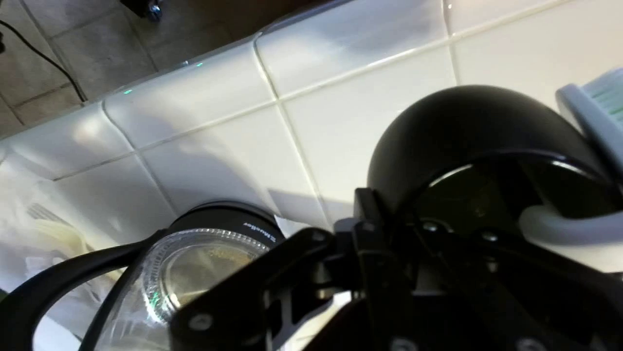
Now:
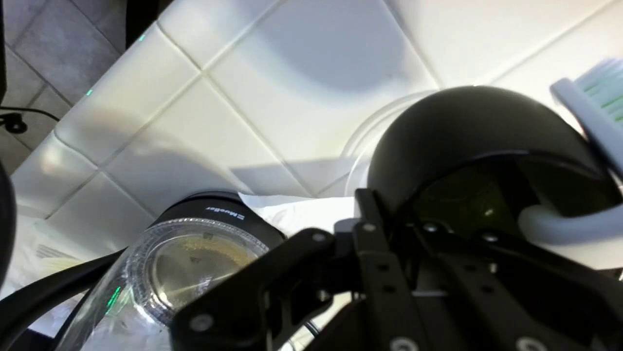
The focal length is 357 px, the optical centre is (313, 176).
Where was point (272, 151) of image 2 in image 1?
[313, 186]
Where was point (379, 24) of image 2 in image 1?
hidden
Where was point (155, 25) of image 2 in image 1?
[251, 46]
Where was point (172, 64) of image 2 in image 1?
[252, 84]
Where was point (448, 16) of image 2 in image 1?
hidden
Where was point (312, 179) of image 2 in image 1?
[337, 217]
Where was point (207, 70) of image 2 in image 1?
[283, 100]
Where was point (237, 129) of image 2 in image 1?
[288, 157]
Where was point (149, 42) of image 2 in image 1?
[239, 59]
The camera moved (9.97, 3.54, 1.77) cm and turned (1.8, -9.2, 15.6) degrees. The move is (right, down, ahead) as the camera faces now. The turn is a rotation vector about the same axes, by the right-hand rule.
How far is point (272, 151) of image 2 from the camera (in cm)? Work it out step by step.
Match in image 1: (313, 186)
Lens distortion: small
With the camera's turn undone = (313, 186) rotated by (-1.8, 9.2, -15.6) degrees = (374, 189)
Disparity in x = 374 - 272 = 102 px
Pixels from centre = 374 - 313 = 61 px
Depth = (focal length · move right - pixels from centre · move ahead) / disparity = (357 · 9.97 - 61 · 1.77) / 102 = (3559.29 - 107.97) / 102 = 3451.32 / 102 = 33.8 cm
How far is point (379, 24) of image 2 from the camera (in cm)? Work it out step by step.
Match in image 1: hidden, so can't triangulate
Depth ≈ 28.5 cm
